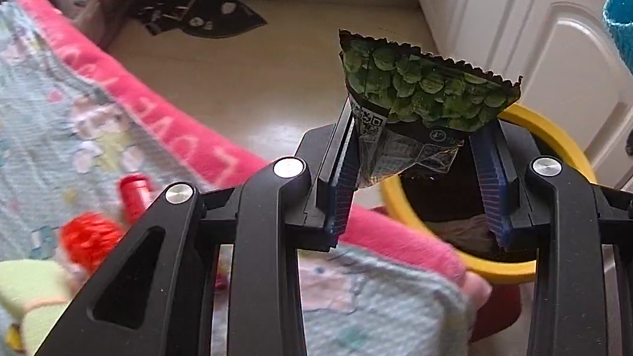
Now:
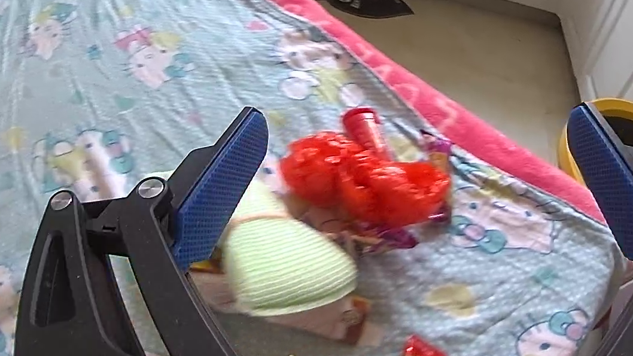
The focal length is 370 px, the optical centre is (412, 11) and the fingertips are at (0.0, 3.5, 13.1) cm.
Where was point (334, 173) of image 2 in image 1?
[91, 257]
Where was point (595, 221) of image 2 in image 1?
[407, 268]
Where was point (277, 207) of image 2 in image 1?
[57, 294]
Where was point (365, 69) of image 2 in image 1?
[141, 128]
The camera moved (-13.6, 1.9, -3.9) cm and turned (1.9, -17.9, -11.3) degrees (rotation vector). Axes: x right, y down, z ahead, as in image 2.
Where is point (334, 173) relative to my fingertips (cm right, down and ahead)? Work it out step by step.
Same point in image 1: (91, 257)
Lens distortion: too large to triangulate
Estimated depth ~ 22.0 cm
Right of the camera ~ -5.0 cm
Down from the camera ~ 10.5 cm
Offset = (right, down, depth) - fingertips = (-5.0, 10.5, 22.0) - (0.0, 3.5, 13.1) = (-5.0, 7.0, 8.9) cm
Between the fingers? no
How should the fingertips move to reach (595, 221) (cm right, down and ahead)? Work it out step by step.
Same point in image 1: (407, 268)
Lens distortion: too large to triangulate
Estimated depth ~ 26.2 cm
Right of the camera ~ 16.4 cm
Down from the camera ~ 18.8 cm
Offset = (right, down, depth) - fingertips = (16.4, 18.8, 26.2) - (0.0, 3.5, 13.1) = (16.4, 15.3, 13.1) cm
Between the fingers? no
